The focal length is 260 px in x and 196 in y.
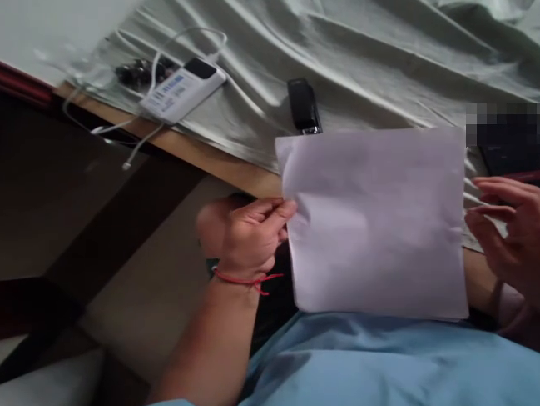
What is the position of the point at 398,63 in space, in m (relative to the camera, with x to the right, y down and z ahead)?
(0.194, -0.281, 0.372)

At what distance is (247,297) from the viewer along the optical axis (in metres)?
0.301

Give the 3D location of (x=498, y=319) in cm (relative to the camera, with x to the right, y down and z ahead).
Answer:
(26.2, 18.0, 24.0)

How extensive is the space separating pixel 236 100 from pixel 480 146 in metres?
0.391

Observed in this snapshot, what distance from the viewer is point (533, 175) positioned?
0.837 ft

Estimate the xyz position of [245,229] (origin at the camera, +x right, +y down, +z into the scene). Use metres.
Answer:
(-0.023, 0.037, 0.287)

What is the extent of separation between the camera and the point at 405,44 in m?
0.376

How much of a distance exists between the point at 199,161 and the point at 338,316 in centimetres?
37.8

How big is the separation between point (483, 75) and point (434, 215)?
11.13 inches

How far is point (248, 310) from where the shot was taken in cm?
30.5

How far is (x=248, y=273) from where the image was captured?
0.929ft

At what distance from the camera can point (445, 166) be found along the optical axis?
25.7cm

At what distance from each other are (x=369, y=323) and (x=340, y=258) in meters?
0.102

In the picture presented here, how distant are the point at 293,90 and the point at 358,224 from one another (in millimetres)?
271

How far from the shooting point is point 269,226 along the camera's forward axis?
11.13 inches

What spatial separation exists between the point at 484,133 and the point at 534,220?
20.2 centimetres

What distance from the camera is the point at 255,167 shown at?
1.414 feet

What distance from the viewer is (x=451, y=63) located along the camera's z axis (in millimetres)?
340
